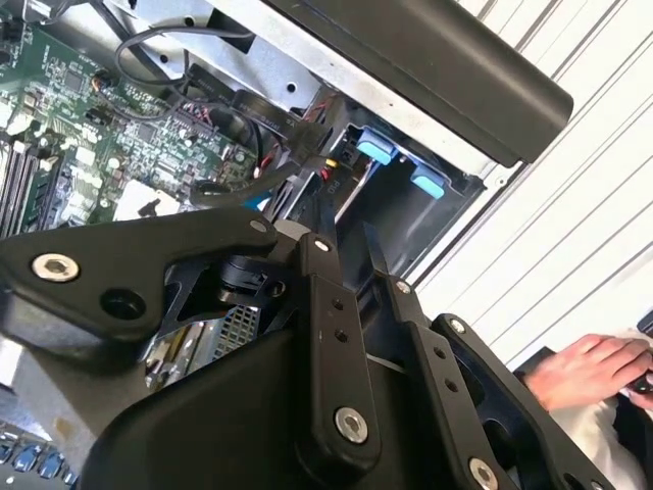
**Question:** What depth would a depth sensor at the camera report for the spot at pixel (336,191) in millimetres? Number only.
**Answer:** 201

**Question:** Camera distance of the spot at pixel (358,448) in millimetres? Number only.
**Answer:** 63

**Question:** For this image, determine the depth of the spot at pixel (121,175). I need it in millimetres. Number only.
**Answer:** 336

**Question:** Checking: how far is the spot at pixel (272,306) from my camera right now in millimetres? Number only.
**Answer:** 114

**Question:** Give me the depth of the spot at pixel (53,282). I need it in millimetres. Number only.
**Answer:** 66

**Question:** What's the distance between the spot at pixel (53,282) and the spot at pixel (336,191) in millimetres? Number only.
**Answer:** 148

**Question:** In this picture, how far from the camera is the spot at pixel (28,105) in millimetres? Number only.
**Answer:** 310

